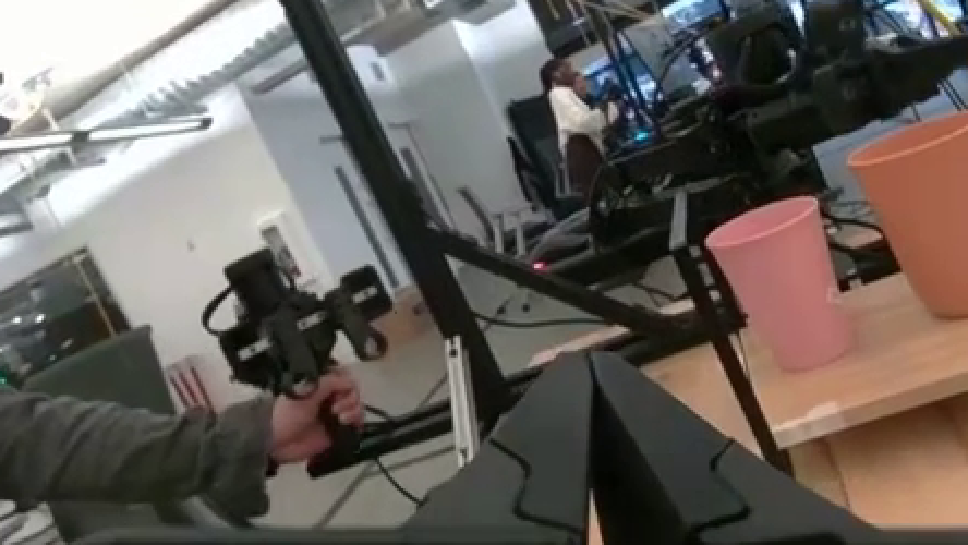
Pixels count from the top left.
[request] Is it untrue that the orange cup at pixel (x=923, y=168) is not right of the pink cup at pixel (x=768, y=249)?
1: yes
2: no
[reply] 1: yes
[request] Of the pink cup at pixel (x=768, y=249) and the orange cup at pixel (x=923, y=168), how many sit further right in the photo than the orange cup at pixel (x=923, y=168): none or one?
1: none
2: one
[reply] 1: none
